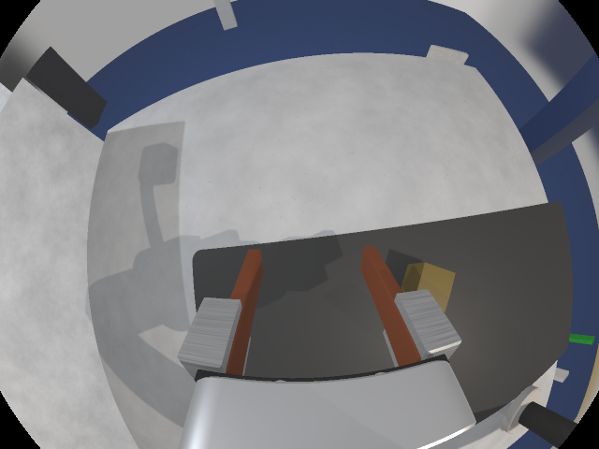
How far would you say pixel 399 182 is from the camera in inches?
8.28

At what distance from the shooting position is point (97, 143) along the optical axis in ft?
0.964

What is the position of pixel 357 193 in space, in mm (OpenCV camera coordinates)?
(60, -32, 211)

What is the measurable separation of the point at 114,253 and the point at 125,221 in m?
0.049

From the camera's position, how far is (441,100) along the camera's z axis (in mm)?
234

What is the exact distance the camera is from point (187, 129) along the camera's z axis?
250 millimetres

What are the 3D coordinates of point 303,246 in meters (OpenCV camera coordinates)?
(0.004, 0.021, 0.202)

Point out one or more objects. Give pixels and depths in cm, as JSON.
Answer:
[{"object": "cube", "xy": [430, 281], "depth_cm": 15.2}]

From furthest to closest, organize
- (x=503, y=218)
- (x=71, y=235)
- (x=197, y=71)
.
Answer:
(x=197, y=71)
(x=71, y=235)
(x=503, y=218)

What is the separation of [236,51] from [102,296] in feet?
7.733

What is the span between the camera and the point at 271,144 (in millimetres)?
231

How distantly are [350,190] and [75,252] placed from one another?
18.20 inches

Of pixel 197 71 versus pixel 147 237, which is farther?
pixel 197 71

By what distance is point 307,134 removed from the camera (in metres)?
0.231

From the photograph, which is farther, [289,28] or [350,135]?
[289,28]

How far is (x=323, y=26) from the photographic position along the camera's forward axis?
163.7cm

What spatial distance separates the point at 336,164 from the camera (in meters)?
0.220

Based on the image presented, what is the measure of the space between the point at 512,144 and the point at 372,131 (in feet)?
0.897
